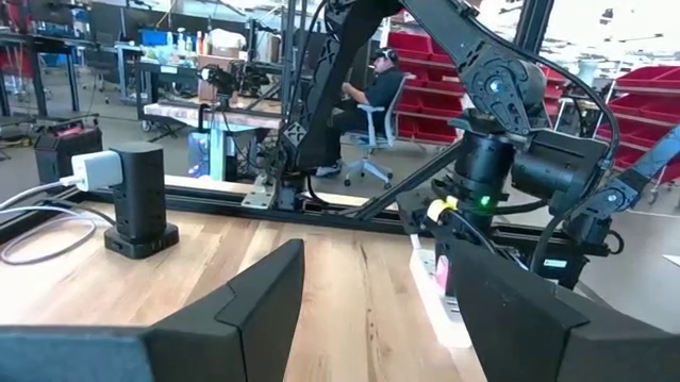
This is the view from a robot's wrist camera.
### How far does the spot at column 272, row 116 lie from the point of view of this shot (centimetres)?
206.1

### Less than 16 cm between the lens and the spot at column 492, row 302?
Yes.

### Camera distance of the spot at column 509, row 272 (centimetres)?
7.9

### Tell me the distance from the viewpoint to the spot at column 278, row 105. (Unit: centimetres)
240.2

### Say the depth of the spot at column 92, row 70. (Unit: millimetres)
4129

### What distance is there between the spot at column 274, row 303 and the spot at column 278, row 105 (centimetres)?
244.2

